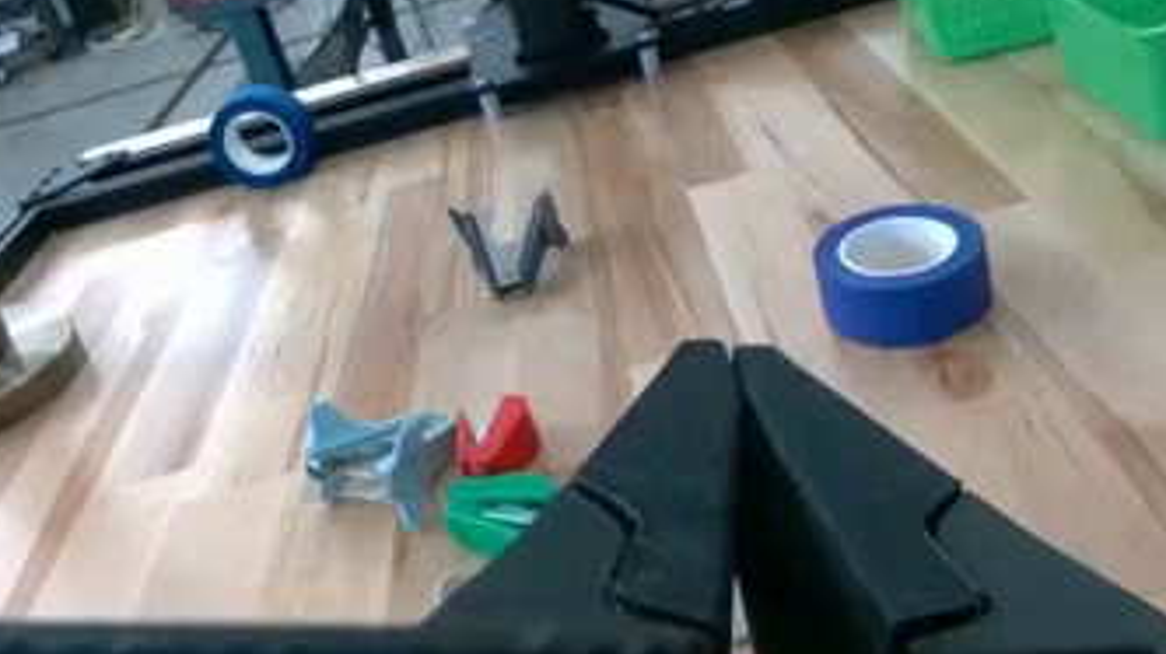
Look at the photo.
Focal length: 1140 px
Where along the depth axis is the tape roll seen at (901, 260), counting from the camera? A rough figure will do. The camera is 42 centimetres from the tape roll seen at (901, 260).
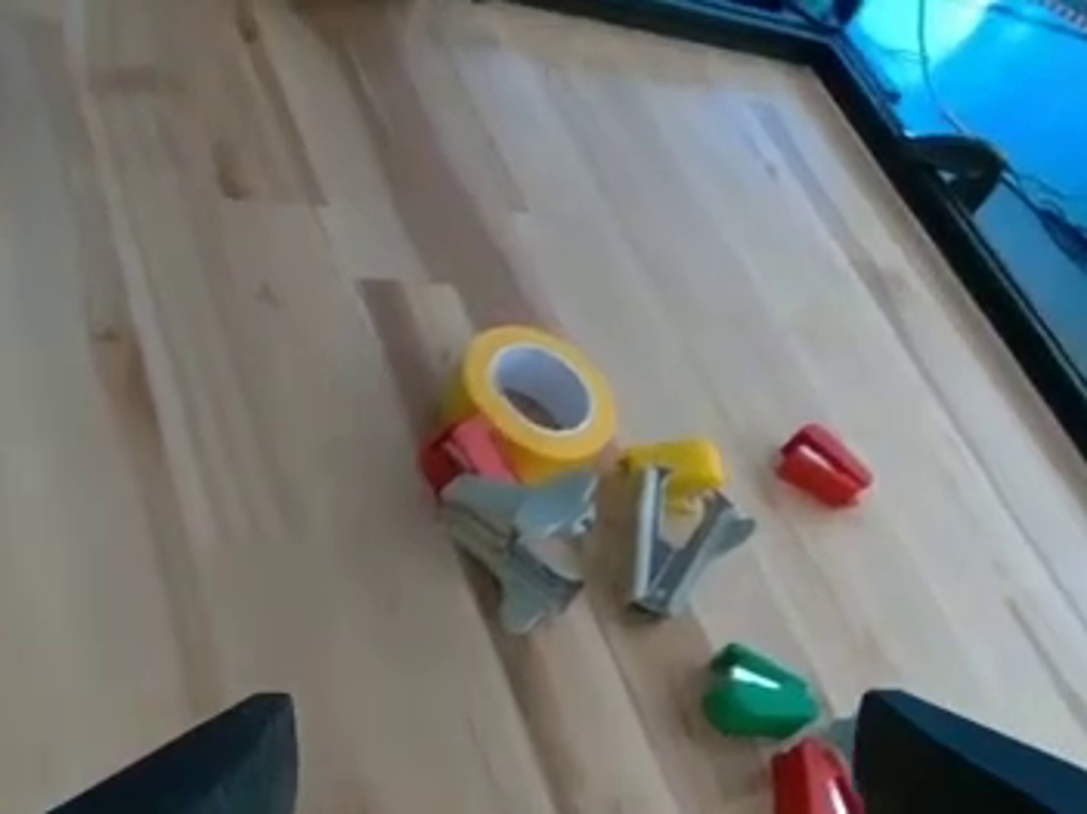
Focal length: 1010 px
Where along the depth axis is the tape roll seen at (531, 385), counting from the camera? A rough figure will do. The camera is 39 centimetres from the tape roll seen at (531, 385).
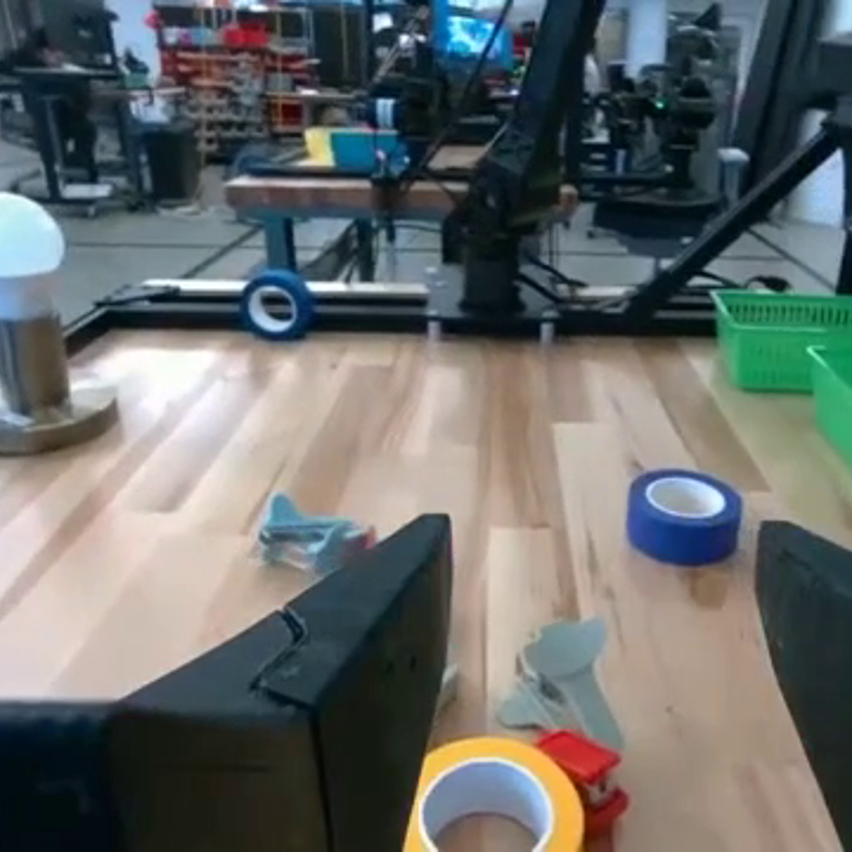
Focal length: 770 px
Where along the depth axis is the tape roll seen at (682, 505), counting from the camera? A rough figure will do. The camera is 43 centimetres from the tape roll seen at (682, 505).
